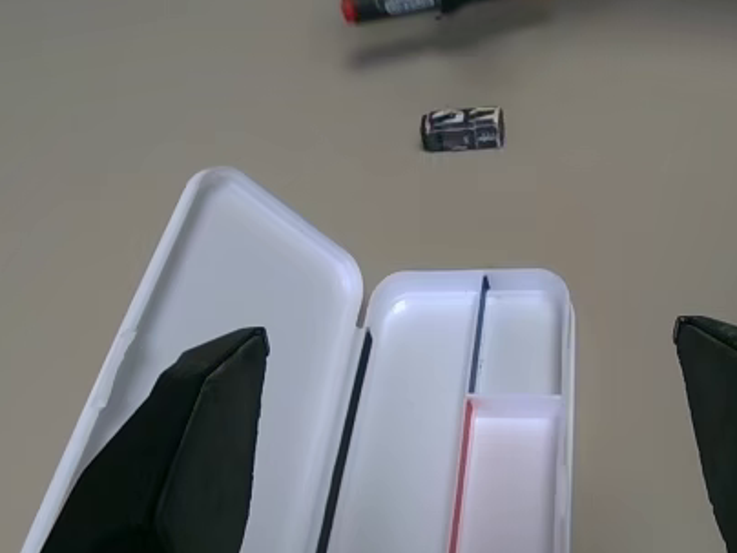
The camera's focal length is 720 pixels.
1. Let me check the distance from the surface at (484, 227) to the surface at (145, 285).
Roughly 16.5 cm.
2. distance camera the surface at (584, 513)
24.6 cm, roughly.
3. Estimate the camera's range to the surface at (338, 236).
I'd estimate 36.1 cm.
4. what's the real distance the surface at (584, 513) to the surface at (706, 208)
Straight line: 15.9 cm.
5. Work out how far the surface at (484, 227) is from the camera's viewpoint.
Depth: 34.5 cm.
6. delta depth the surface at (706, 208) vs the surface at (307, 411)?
By about 4.9 cm.
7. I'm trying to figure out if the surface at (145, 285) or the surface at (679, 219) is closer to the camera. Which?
The surface at (145, 285).
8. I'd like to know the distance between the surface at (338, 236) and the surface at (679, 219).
Straight line: 16.1 cm.
